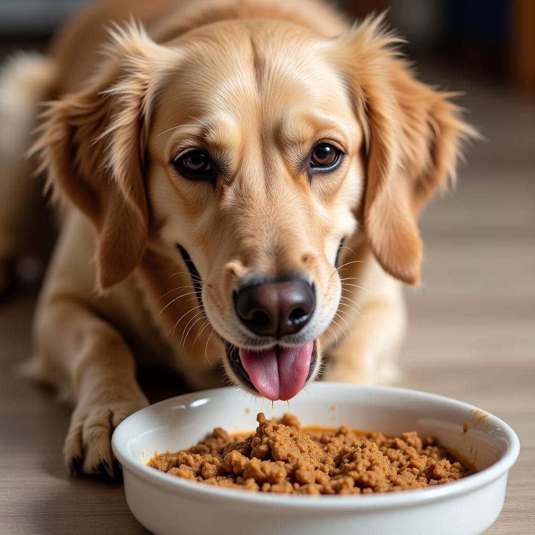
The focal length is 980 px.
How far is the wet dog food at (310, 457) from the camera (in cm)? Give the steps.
Edges: (156, 455), (455, 480)
Physical span ~ 15.5 cm
Span in the image = sqrt((455 - 156)**2 + (480 - 455)**2) = 300 px
Distance from the camera = focal length * physical span / span in the image = 980 * 15.5 / 300 = 50.6 cm
